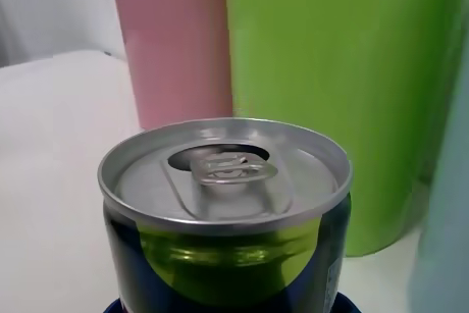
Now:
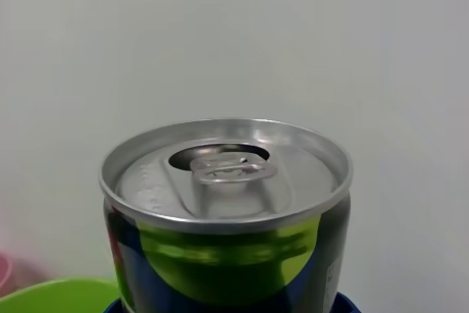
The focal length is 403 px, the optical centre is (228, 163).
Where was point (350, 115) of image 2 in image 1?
out of view
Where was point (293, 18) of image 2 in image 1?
out of view
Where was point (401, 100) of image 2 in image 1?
out of view
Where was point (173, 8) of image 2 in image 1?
out of view
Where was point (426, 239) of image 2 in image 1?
out of view
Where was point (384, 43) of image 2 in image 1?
out of view
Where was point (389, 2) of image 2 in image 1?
out of view
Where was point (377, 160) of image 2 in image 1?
out of view
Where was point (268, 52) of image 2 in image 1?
out of view
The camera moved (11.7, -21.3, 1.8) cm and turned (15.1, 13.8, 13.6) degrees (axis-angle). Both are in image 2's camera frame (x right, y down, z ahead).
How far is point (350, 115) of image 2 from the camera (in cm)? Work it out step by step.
Match in image 1: out of view, so can't triangulate
Depth by eye ≈ 21.8 cm
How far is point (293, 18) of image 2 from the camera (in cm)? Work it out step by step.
Match in image 1: out of view, so can't triangulate
Depth by eye ≈ 21.5 cm
